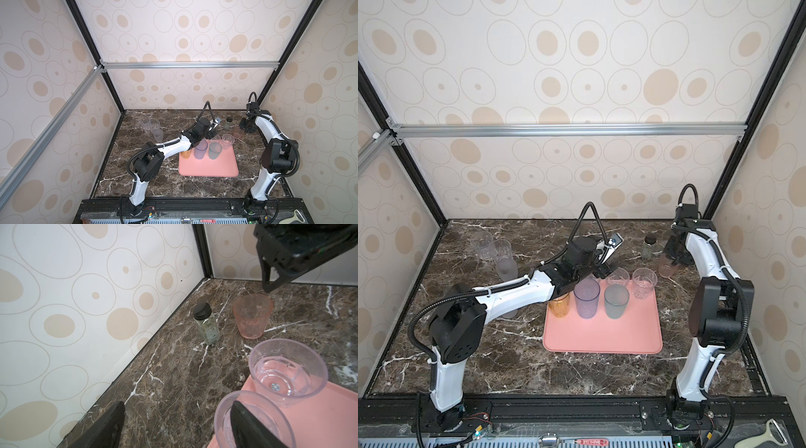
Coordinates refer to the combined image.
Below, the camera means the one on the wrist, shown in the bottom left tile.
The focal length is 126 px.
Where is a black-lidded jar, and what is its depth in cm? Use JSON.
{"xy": [206, 324], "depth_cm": 29.5}
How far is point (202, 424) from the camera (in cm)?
25.0
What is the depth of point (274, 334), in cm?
29.5
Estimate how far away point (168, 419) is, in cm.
28.2
